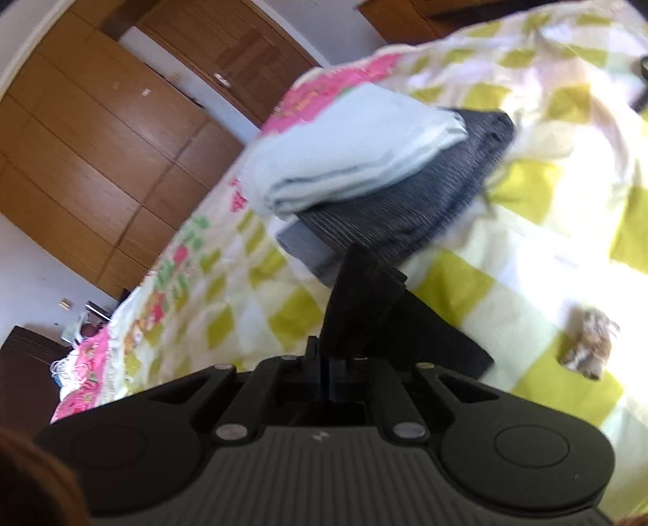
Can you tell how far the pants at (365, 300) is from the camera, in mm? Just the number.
144
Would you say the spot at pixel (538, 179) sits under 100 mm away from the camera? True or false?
false
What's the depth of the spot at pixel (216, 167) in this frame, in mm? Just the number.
2110
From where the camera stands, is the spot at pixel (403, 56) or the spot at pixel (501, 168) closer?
spot at pixel (501, 168)
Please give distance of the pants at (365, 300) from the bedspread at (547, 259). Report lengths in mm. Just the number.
126
